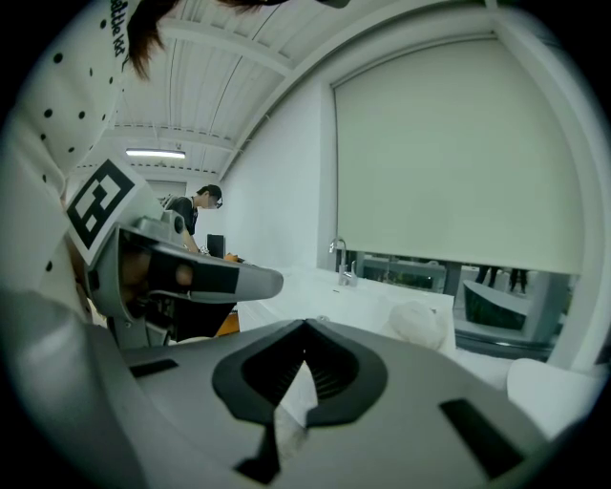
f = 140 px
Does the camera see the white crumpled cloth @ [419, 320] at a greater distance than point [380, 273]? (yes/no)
no
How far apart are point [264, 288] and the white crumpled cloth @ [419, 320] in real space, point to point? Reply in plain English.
The distance is about 41.7 cm.
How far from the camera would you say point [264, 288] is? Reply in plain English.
Roughly 12.0 cm from the viewpoint.
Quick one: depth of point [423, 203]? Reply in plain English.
It's about 62.1 cm away.
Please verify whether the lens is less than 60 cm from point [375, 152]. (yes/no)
no
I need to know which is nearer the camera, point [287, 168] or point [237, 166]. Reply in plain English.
I'd say point [287, 168].
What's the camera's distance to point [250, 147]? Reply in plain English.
I'd estimate 189.5 cm.
